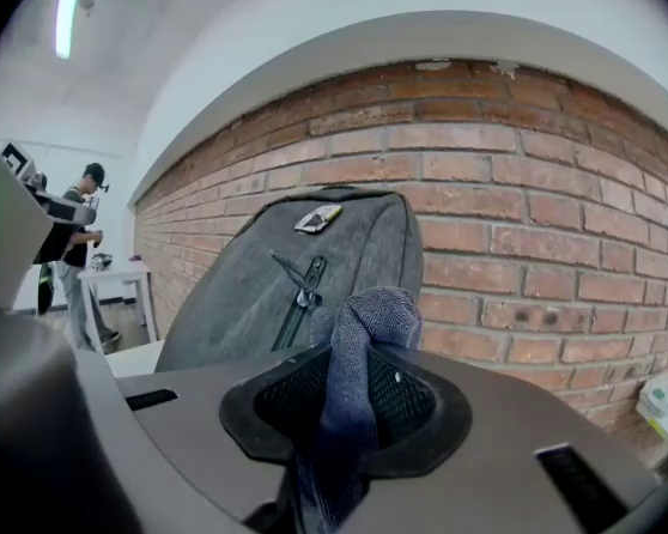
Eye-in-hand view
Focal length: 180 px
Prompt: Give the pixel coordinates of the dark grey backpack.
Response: (255, 286)

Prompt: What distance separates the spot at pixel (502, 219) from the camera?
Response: 0.209 metres or so.

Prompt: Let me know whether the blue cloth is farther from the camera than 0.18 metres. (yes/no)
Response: No

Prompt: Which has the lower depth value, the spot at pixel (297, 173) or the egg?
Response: I don't see any egg in this image.

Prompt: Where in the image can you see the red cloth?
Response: This photo doesn't show any red cloth.

